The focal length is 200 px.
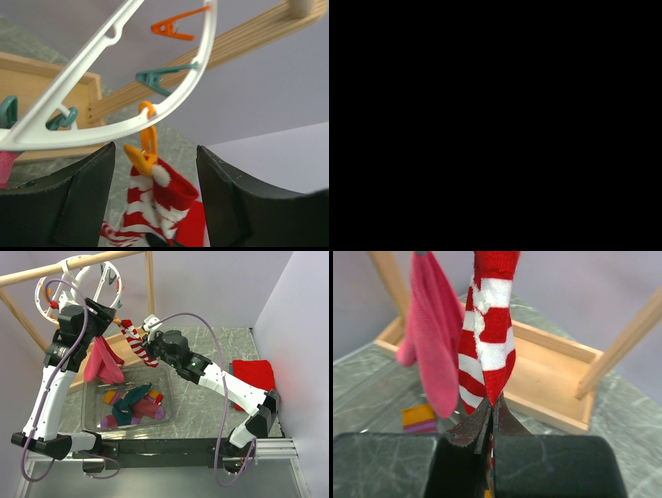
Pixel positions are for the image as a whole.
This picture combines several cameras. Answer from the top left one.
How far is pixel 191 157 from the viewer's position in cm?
101.0

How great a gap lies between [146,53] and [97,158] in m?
0.517

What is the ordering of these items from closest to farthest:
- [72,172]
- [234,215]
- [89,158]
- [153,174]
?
[234,215], [72,172], [89,158], [153,174]

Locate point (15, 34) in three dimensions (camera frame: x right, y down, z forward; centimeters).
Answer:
(-37.7, -23.1, 50.8)

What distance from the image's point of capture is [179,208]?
189 mm

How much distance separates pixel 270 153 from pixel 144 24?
0.722 m

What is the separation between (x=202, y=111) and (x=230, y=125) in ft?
0.525

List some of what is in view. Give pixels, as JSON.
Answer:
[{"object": "hanger", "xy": [103, 129]}, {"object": "orange clip", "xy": [146, 150]}]

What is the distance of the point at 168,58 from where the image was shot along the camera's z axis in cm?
58.7

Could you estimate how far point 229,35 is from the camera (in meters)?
0.327

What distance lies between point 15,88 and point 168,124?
58.5 centimetres

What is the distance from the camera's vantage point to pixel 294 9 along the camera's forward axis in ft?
0.848

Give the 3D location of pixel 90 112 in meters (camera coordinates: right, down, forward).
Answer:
(-0.214, -0.036, 0.588)

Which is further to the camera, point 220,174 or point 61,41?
point 61,41

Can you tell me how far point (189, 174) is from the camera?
3.161 feet

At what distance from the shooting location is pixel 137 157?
6.55 inches

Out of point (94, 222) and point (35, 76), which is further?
point (35, 76)

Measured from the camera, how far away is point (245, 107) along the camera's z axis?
0.751m
